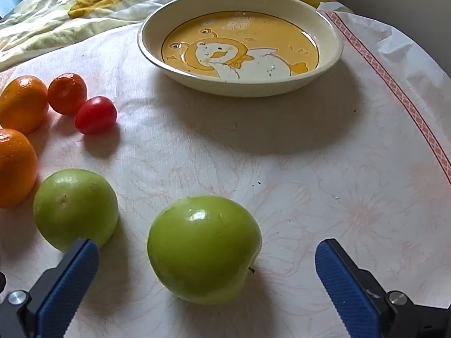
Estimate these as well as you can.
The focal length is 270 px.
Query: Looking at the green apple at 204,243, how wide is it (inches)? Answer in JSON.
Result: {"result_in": 1.9}
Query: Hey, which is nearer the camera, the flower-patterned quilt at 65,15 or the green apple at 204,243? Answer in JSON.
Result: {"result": "green apple"}
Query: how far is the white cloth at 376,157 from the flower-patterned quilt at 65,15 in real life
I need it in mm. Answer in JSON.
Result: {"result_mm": 1002}
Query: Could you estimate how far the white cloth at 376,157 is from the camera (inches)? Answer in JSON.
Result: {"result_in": 6.9}
